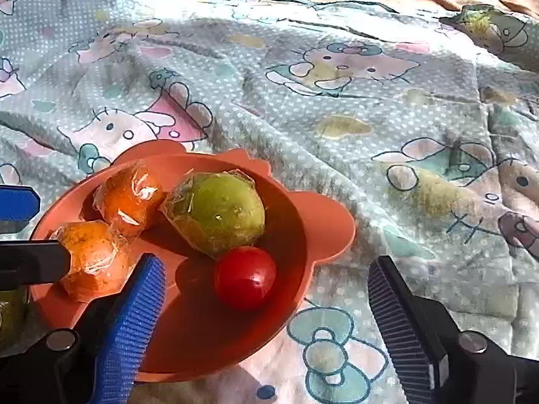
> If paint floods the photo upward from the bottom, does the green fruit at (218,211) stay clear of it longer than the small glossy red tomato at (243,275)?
Yes.
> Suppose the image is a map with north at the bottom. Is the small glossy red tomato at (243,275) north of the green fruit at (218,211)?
Yes.
